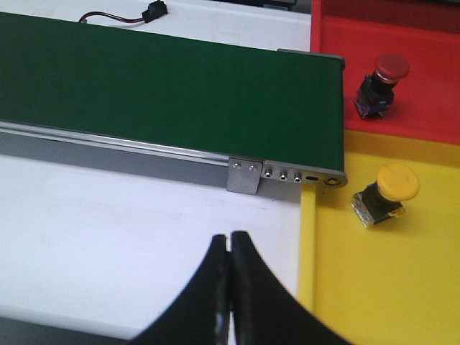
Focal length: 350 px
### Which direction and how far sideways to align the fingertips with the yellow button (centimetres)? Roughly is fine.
Right 15 cm

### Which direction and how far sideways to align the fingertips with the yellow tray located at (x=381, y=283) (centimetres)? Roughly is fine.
Right 15 cm

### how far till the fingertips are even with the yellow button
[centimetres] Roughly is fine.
20 cm

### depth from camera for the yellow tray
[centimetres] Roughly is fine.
35 cm

